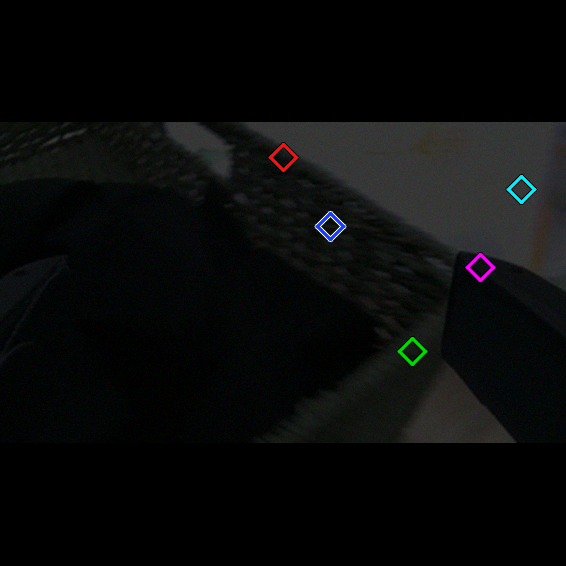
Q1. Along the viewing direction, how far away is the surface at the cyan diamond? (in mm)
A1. 277 mm

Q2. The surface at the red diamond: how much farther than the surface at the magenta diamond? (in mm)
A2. 134 mm

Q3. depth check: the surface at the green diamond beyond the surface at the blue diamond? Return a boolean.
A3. false

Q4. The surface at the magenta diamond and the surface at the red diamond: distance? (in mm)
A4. 150 mm

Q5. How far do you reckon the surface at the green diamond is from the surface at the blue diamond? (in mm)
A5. 85 mm

